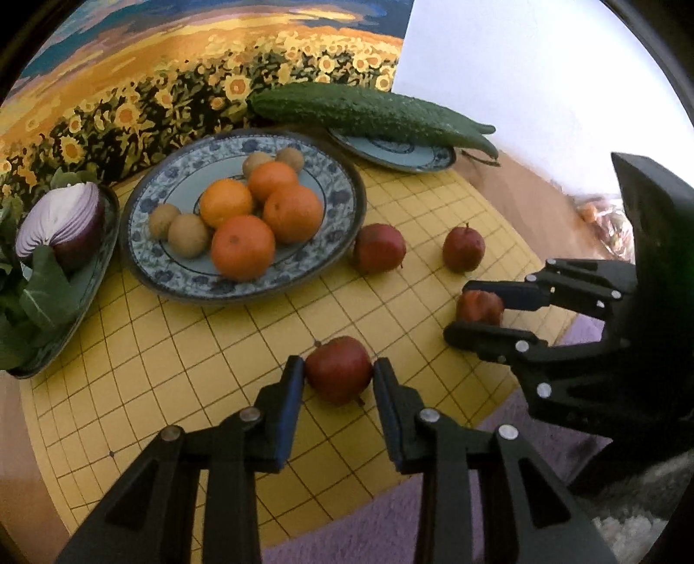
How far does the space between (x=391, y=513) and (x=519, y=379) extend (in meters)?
0.091

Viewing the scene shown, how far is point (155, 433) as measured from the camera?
0.102 m

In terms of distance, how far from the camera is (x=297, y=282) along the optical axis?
0.133 m

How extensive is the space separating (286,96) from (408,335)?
212 mm

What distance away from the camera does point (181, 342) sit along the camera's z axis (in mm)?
127

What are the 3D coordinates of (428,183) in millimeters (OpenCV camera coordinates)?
(88, -106, 224)

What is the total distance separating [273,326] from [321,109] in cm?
18.4

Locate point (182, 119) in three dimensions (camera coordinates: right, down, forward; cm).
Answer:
(-14.5, -16.7, 18.0)

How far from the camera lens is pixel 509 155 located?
0.329 m

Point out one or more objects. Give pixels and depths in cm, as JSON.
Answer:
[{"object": "yellow grid mat", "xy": [225, 347], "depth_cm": 13.1}]

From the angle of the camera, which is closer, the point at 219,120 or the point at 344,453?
the point at 344,453

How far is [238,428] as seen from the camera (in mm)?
69

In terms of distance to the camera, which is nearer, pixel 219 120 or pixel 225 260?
pixel 225 260

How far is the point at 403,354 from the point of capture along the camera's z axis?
0.145 m

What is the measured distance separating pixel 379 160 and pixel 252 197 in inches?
4.62

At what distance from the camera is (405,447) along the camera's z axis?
6.7 centimetres

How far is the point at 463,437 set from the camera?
0.207ft

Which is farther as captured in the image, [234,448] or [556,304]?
[556,304]
